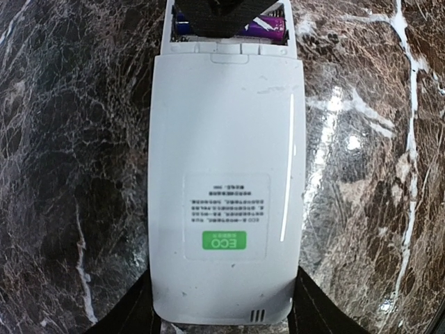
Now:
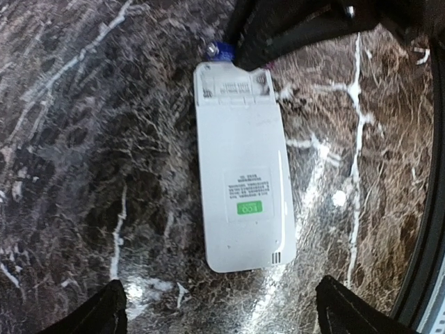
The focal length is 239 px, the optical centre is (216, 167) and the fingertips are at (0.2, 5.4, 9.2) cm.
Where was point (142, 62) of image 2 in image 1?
[81, 15]
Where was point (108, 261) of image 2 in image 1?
[80, 300]
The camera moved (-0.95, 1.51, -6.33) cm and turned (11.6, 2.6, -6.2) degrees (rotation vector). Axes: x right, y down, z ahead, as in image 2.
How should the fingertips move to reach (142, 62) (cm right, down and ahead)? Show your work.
Same point in image 1: (81, 15)
Lens distortion: too large to triangulate
Depth ≈ 16.7 cm
Right of the camera ≈ -5.7 cm
Down from the camera ≈ -8.1 cm
Offset = (right, down, depth) − fingertips = (-5.7, -8.1, 16.7) − (0.2, 5.4, 9.2) = (-5.9, -13.5, 7.5) cm
Between the fingers? no
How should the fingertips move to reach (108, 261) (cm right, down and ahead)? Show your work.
Same point in image 1: (80, 300)
Lens distortion: too large to triangulate
Depth ≈ 14.1 cm
Right of the camera ≈ -7.2 cm
Down from the camera ≈ 6.3 cm
Offset = (right, down, depth) − fingertips = (-7.2, 6.3, 14.1) − (0.2, 5.4, 9.2) = (-7.4, 0.9, 4.9) cm
Between the fingers? no
